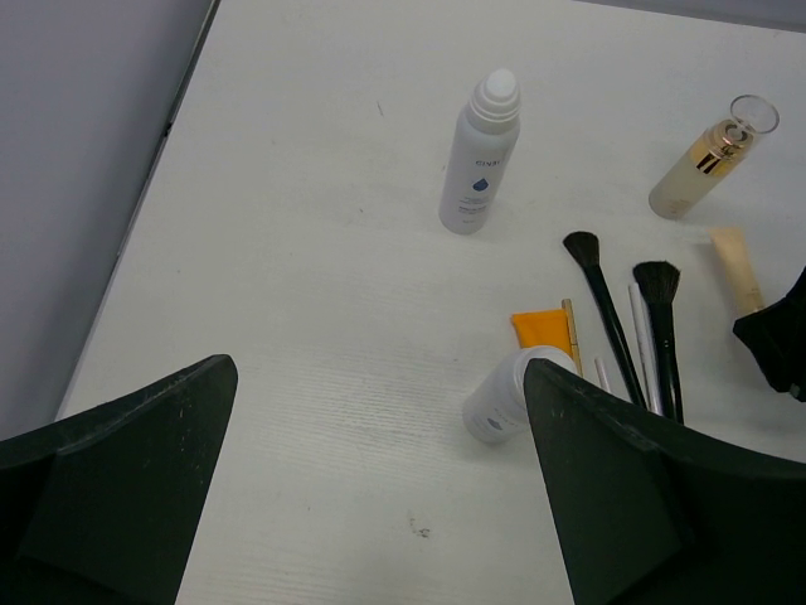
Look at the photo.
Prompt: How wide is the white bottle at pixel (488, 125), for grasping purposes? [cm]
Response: approx. 3.9cm

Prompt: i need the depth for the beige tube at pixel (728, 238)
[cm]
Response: approx. 43.6cm

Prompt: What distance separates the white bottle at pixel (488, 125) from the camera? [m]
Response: approx. 0.306m

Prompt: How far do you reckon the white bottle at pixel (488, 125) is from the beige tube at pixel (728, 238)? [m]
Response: approx. 0.277m

